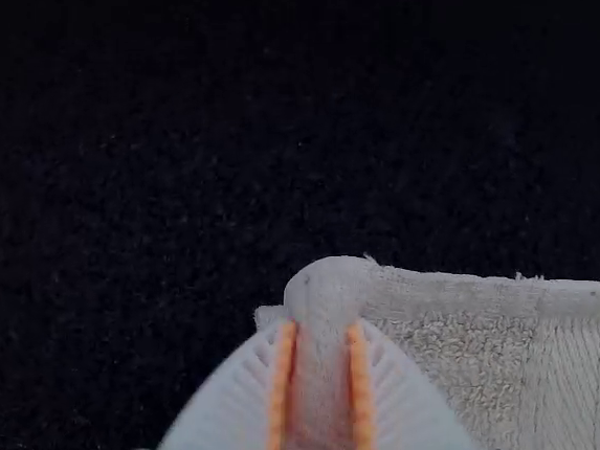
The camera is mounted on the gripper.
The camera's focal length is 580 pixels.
Input: whats closer to the camera the spot at [573, 172] or the towel seen at [463, 330]
A) the towel seen at [463, 330]
B) the spot at [573, 172]
Output: A
Input: Depth estimate for the spot at [425, 192], please.
A) 106 millimetres
B) 167 millimetres
Output: B
Input: Depth order question: does the spot at [123, 362] come after the spot at [333, 112] going away from the camera?
A) No
B) Yes
Output: A
